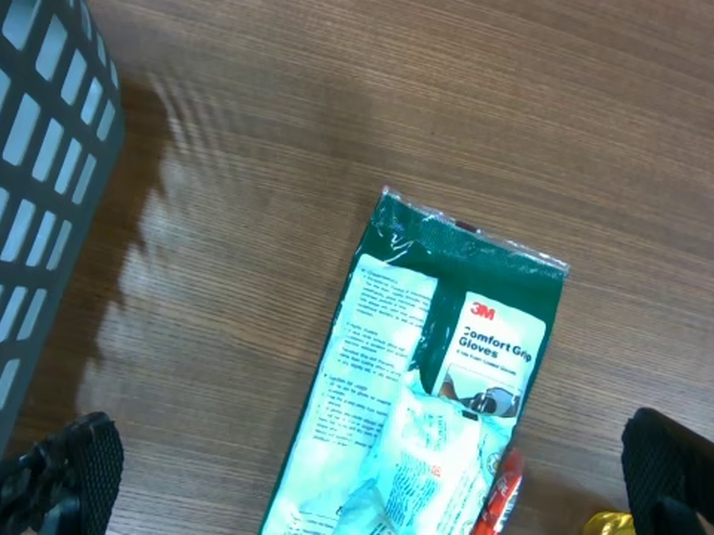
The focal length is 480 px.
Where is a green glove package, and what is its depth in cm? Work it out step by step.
Location: (442, 324)
Endpoints: (321, 360), (513, 425)
Span in the image = sqrt((513 - 321)^2 + (425 - 360)^2) = 203 px
True span: about 12.4 cm
Distance from the camera = focal length * true span / span in the image = 480 * 12.4 / 203 = 29.3 cm
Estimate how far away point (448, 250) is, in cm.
31.4
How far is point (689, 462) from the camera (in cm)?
7.3
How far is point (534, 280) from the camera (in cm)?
32.3
